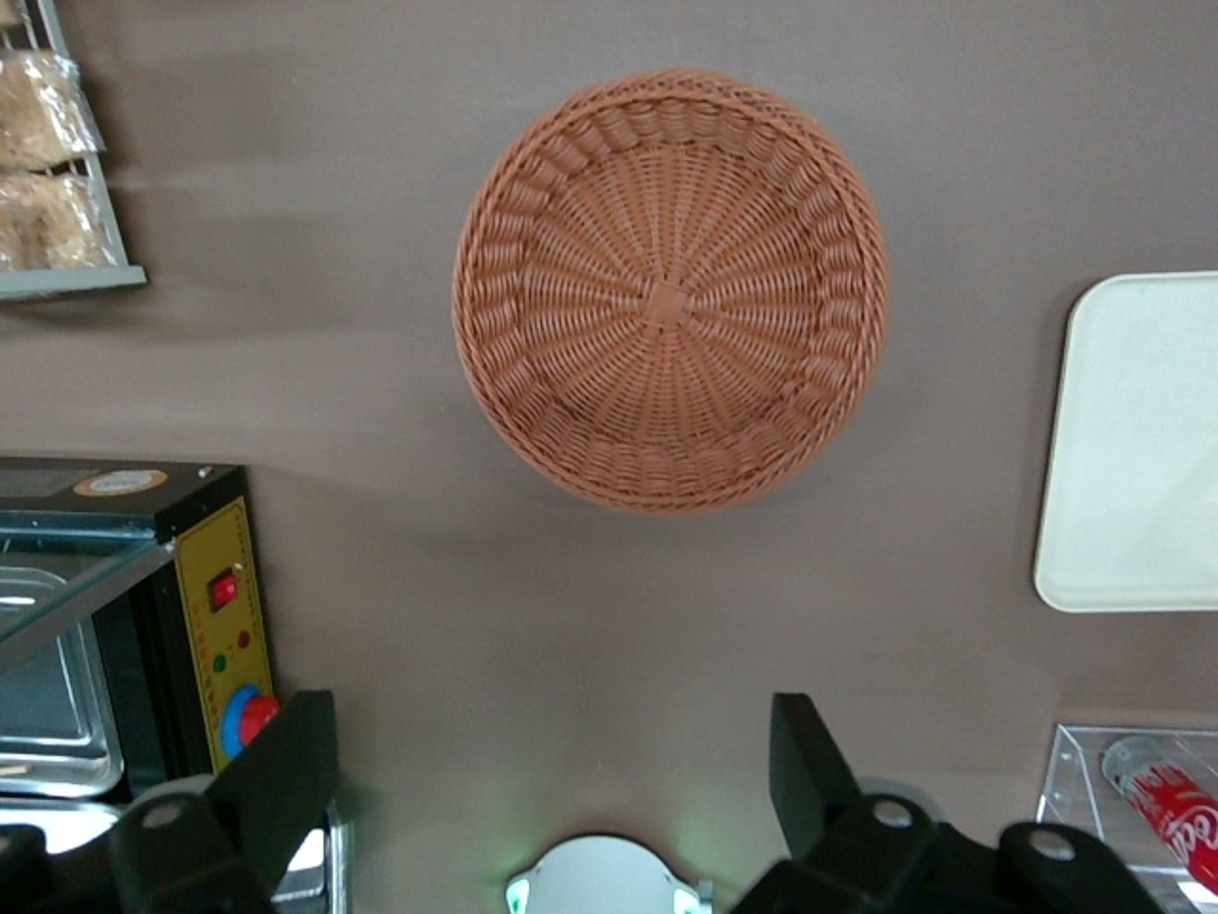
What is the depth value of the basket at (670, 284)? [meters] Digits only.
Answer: 0.530
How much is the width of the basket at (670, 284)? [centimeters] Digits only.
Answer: 28.7
